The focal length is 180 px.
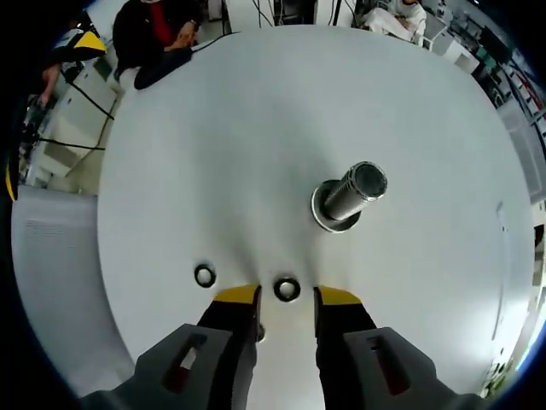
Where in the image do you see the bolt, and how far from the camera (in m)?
(349, 196), 0.080 m

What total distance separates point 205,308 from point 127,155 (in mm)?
199

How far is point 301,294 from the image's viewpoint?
12.5 cm

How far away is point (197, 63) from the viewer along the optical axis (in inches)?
7.47

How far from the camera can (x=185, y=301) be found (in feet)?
0.41

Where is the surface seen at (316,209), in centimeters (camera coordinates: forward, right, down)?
(12.2, 2.6, 0.0)

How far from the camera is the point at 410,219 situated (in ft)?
0.44

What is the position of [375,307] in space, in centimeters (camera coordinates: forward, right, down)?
(11.9, 8.0, 8.1)

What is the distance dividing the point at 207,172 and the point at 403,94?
0.886ft

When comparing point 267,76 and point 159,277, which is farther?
point 267,76

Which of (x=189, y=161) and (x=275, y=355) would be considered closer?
(x=275, y=355)

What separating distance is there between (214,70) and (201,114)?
90 mm

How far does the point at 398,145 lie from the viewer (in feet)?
0.49

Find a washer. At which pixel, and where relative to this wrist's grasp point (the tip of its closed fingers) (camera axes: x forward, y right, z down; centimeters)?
(286, 288), offset (0.0, 0.1, -0.3)

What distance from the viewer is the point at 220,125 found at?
0.518 feet

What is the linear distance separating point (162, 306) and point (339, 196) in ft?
0.56

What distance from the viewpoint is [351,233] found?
13.3 centimetres

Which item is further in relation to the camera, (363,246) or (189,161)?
(189,161)

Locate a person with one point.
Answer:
(159, 38)

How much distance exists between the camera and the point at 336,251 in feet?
0.43
